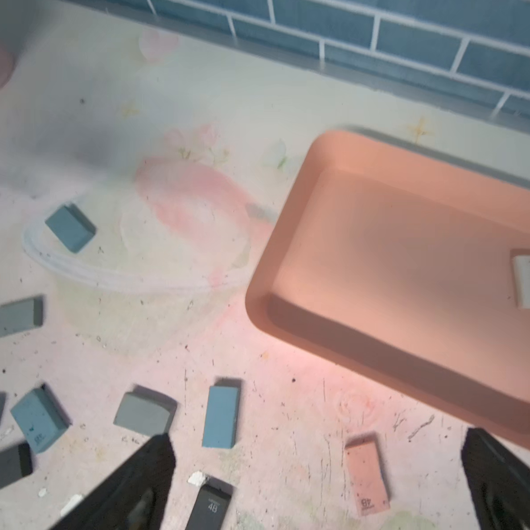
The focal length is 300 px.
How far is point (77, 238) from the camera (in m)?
0.302
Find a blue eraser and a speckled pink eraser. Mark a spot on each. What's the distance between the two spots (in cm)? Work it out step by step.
Blue eraser: pixel (37, 417), depth ≈ 25.6 cm
Speckled pink eraser: pixel (361, 454), depth ≈ 24.0 cm
Offset across the image ≈ 27.5 cm
Depth offset = 25.6 - 24.0 = 1.6 cm
Distance = sqrt(offset across the image^2 + depth offset^2) = sqrt(27.5^2 + 1.6^2) = 27.5 cm
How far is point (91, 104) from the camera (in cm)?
36.0
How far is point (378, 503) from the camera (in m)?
0.236
